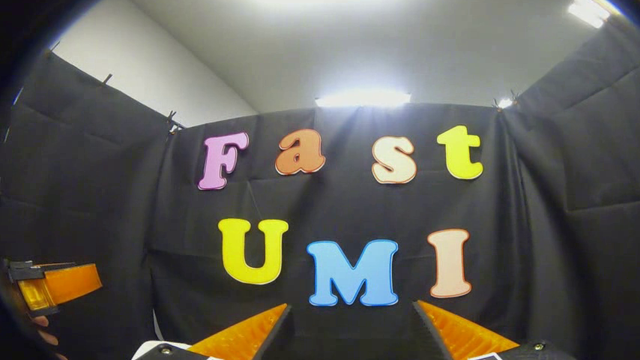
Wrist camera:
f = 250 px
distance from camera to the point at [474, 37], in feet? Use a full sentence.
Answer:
Along the camera's viewing axis, the point at [474, 37] is 5.4 feet out.
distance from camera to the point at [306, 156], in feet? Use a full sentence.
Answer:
Along the camera's viewing axis, the point at [306, 156] is 3.5 feet out.
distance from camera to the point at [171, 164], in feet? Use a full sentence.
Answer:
Along the camera's viewing axis, the point at [171, 164] is 4.0 feet out.
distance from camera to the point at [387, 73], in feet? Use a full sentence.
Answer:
Along the camera's viewing axis, the point at [387, 73] is 8.3 feet out.
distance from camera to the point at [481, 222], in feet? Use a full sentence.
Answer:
Along the camera's viewing axis, the point at [481, 222] is 2.6 feet out.
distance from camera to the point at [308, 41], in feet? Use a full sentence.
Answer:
Along the camera's viewing axis, the point at [308, 41] is 7.0 feet out.
